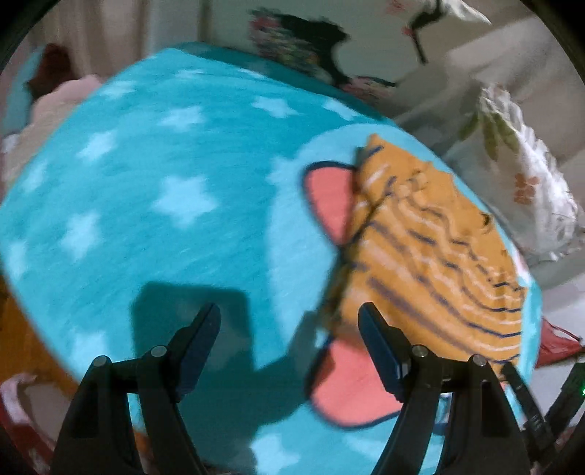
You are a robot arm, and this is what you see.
Between the spot at (333,339) and the spot at (242,191), how far is it in millimeters? A rough figure will do. Tell me briefly.

147 millimeters

Now find how far the spot at (153,128) is from the spot at (308,269). Use millimeters. A rough figure will do. Tell me briefly.

Roughly 217 millimeters.

What's the z-distance of the spot at (308,269) from the camera in millimeters? A rough figure will do. Tell me briefly.

It's about 181 millimeters away.

Estimate depth: the spot at (242,191). Use millimeters. A rough figure will do. Tell me briefly.

Roughly 189 millimeters.

